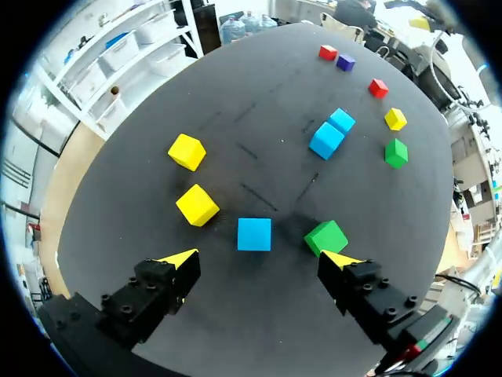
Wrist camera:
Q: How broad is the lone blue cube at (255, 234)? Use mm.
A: around 31 millimetres
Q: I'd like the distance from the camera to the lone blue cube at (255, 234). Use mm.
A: around 146 millimetres
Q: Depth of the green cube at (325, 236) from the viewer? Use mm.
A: around 143 millimetres
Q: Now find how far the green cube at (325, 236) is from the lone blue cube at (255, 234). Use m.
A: around 0.067 metres
